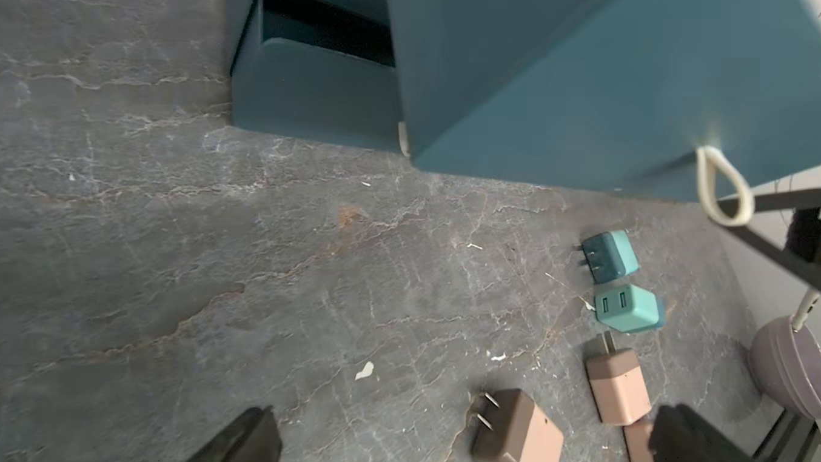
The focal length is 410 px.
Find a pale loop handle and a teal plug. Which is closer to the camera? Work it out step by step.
Pale loop handle: at (713, 162), depth ≈ 12.1 cm
Teal plug: at (628, 308), depth ≈ 34.2 cm
Compare the depths: 12.1 < 34.2
Closer to the camera: pale loop handle
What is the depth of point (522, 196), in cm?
36.2
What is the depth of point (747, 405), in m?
0.49
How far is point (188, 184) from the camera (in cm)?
19.6
